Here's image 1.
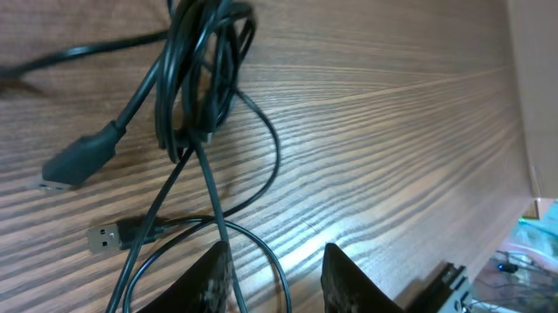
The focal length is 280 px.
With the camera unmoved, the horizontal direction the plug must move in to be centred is right.
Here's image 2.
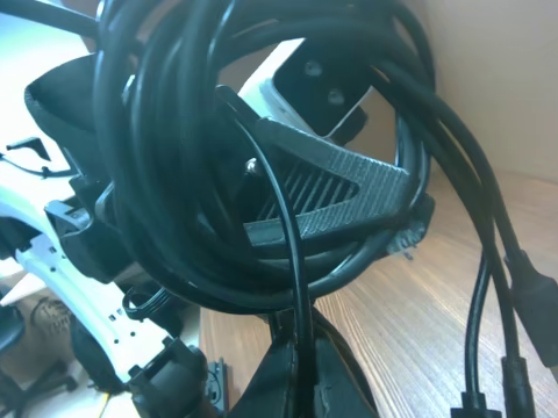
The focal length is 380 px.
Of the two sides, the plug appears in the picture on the right.
